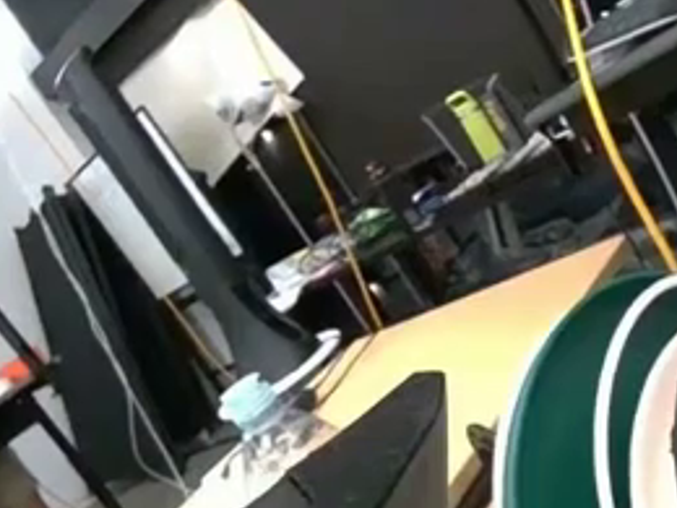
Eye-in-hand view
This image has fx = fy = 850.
spatial distance point (647,399) to point (456,128) (metres): 2.5
nearest to cam (point (141,483)|point (425,425)): point (425,425)
point (456,128) or point (87,337) farther away: point (87,337)
farther one between point (613,295) and point (647,399): point (613,295)
point (282,316) z-depth (metres): 2.5
